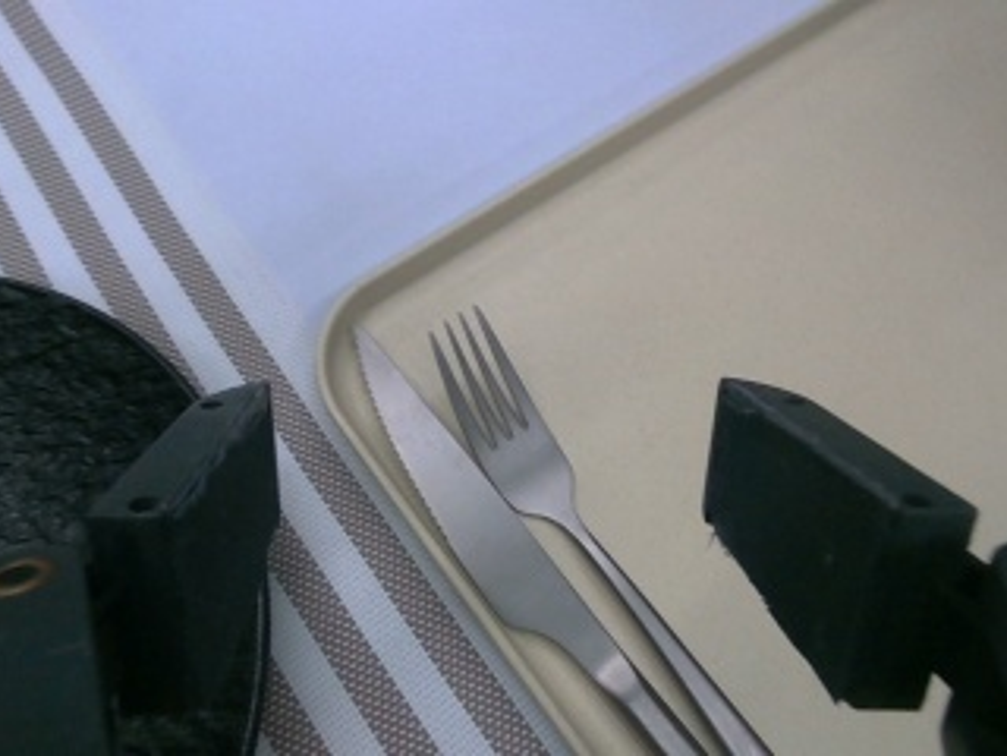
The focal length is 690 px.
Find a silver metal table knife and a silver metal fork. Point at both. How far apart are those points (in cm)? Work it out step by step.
Silver metal table knife: pixel (517, 574), depth ~ 19.2 cm
Silver metal fork: pixel (511, 442), depth ~ 20.8 cm
Difference in the image plane ~ 3.6 cm
Depth difference = 20.8 - 19.2 = 1.6 cm
Straight-line distance = sqrt(difference in the image plane**2 + depth difference**2) = sqrt(3.6**2 + 1.6**2) = 3.9 cm
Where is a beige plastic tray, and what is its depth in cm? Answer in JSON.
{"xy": [826, 237], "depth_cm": 24.7}
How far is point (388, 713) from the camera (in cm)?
17.9
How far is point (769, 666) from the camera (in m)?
0.19
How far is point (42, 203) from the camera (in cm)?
23.6
